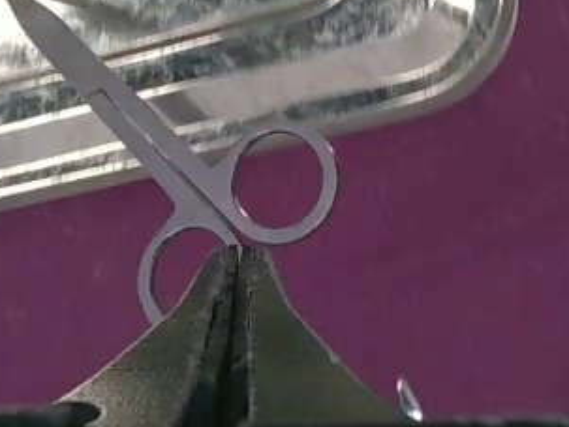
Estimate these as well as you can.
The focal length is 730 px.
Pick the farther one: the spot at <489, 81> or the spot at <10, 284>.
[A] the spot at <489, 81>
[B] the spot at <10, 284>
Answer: B
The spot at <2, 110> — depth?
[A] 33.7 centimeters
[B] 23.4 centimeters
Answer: B
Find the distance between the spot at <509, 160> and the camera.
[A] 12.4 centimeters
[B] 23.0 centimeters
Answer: B
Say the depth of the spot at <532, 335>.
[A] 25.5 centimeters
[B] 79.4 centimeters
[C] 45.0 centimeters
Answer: A
